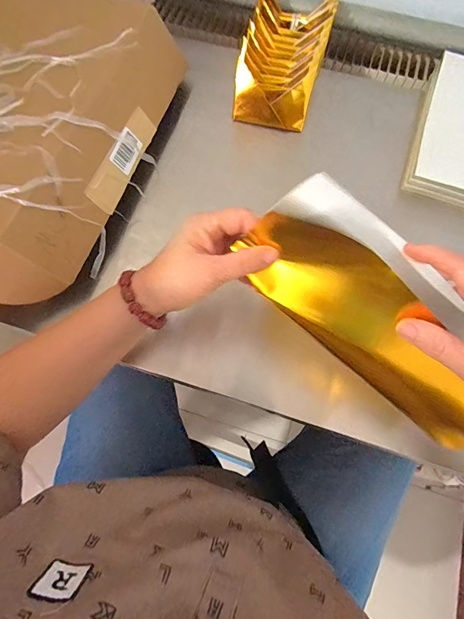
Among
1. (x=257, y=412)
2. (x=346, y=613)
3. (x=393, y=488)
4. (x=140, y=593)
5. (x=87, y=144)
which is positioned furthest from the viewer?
(x=257, y=412)

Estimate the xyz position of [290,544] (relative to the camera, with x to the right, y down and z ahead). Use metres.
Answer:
(0.050, 0.199, 0.310)

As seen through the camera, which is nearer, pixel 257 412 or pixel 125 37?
pixel 125 37

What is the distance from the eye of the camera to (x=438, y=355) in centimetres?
25.6

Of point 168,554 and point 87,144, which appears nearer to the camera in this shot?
point 168,554

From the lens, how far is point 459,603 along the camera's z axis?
3.048ft

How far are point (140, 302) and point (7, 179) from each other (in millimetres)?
202

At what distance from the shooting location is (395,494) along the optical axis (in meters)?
0.48

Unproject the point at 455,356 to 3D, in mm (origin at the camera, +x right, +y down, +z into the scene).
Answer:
(154, 32, 250)

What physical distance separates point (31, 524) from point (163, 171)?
40.9cm

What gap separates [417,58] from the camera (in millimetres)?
537

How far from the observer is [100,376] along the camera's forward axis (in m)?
0.35

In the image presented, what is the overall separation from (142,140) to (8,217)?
190 mm

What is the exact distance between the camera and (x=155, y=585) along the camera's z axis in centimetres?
22.2

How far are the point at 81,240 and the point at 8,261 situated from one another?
76 millimetres

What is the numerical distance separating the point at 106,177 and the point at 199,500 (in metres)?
0.35

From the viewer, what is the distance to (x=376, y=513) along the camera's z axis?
47.7cm

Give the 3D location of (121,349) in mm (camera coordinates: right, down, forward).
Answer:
(-106, 38, 343)

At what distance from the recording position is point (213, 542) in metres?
0.26

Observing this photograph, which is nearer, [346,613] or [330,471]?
[346,613]

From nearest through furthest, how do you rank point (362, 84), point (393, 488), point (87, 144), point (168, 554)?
point (168, 554), point (87, 144), point (393, 488), point (362, 84)

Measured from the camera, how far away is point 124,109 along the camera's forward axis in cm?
41.3

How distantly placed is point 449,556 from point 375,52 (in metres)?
1.20
